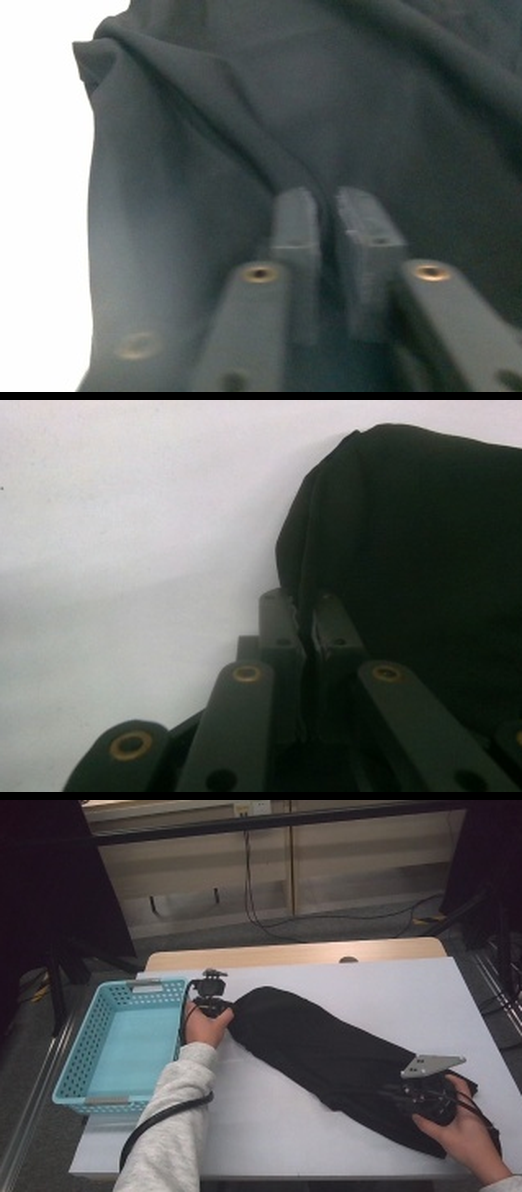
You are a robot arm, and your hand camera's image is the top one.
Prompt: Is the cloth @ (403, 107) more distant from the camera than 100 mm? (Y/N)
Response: Y

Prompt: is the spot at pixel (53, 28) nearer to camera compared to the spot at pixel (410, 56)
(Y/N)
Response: N

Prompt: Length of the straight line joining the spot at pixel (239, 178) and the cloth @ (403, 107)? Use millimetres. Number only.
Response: 80

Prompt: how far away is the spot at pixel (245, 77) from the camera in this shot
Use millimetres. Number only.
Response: 169

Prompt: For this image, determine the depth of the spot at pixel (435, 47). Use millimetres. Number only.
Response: 147

